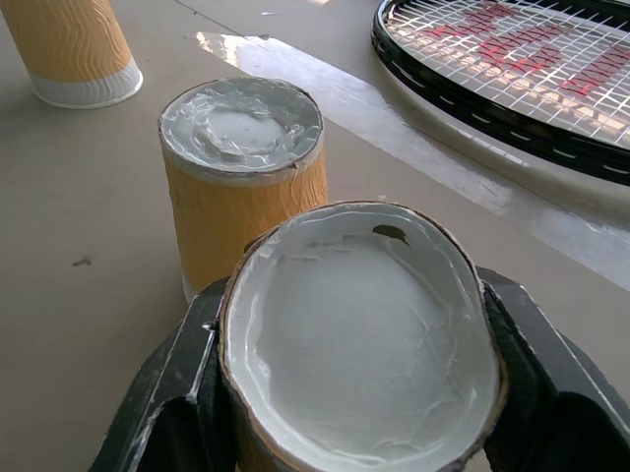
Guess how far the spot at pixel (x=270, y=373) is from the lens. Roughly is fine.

7 cm

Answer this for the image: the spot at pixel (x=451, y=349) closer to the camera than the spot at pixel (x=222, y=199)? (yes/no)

yes

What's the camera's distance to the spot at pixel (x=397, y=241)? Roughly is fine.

8 cm

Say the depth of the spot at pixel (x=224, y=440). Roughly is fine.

7 cm

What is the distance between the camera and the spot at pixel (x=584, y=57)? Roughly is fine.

30 cm

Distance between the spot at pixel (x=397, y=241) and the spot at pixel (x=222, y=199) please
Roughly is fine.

6 cm

